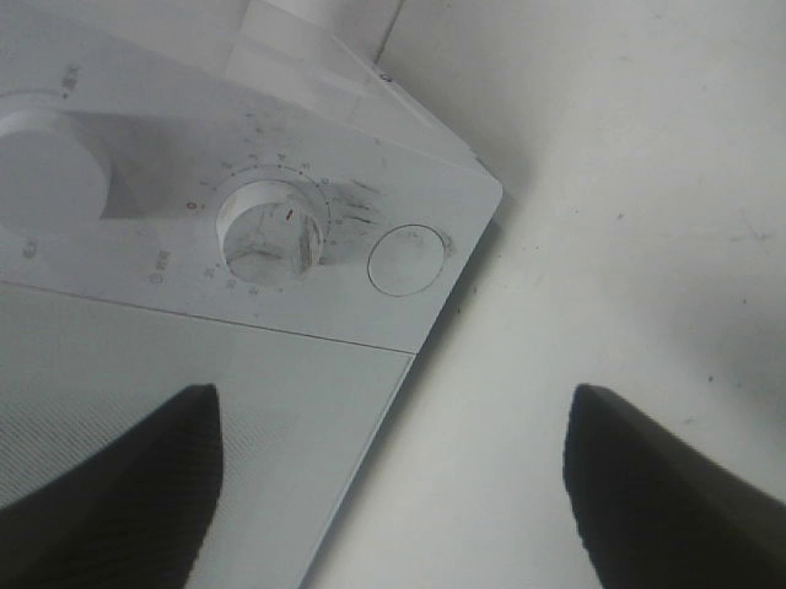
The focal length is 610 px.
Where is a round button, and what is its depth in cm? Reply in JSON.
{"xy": [408, 258], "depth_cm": 26.5}
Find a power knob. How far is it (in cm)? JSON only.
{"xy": [272, 227], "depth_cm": 21.8}
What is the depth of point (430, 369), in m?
0.316
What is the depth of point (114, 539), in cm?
7.8
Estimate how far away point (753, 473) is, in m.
0.169
